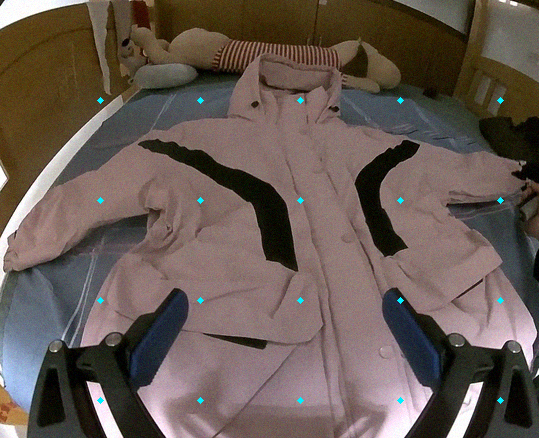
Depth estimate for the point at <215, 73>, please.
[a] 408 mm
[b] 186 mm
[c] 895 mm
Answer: c
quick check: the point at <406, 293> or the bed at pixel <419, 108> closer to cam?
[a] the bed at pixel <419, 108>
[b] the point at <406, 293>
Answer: b
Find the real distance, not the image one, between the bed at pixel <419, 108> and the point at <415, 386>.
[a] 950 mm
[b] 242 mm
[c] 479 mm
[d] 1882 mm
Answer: a
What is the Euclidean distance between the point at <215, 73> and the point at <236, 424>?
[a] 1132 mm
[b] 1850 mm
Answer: a
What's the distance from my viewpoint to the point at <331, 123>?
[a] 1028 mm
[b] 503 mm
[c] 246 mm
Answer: b
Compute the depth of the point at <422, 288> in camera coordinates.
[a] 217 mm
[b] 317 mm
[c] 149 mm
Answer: a
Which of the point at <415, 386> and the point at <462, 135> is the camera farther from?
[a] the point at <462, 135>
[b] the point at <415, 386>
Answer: a
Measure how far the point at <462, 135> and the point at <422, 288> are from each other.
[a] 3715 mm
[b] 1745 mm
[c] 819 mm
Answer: c
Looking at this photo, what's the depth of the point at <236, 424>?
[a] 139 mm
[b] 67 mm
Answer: a
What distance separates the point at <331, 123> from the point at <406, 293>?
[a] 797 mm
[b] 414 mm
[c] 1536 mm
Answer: b
